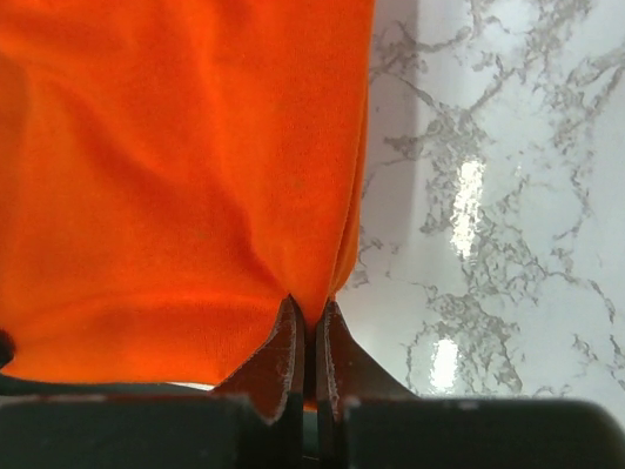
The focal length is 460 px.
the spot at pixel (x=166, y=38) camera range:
0.157 m
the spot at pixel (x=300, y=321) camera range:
0.123 m
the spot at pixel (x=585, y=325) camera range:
0.163 m
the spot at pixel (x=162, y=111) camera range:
0.160 m
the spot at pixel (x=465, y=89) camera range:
0.156 m
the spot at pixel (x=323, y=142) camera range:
0.141 m
